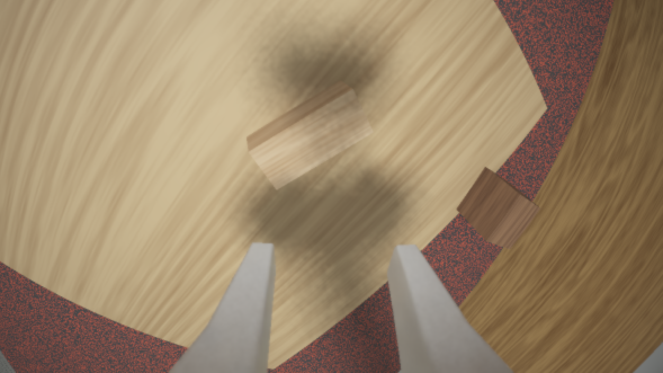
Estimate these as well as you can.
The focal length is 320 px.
the block at (496, 209) left-right relation to gripper - right
claw tip to the spot at pixel (360, 254) distance - 5.9in
gap fingertips the block at (308, 134) - 3.1in
